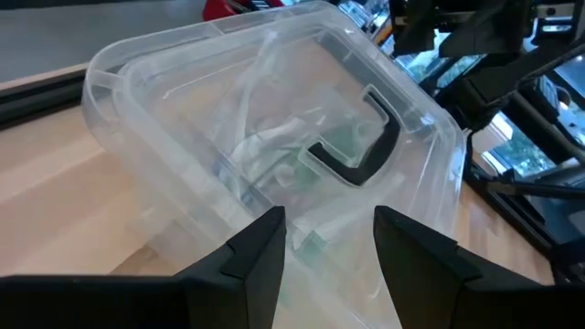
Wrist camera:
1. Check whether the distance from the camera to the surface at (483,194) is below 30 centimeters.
no
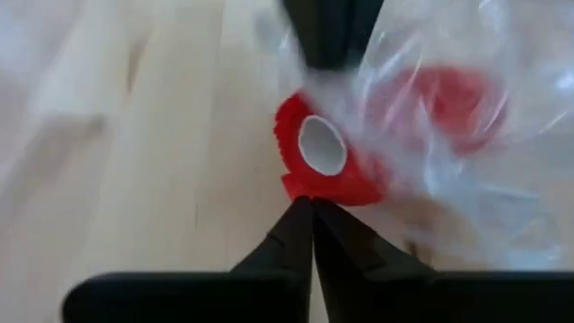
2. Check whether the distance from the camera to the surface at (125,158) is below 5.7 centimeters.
no
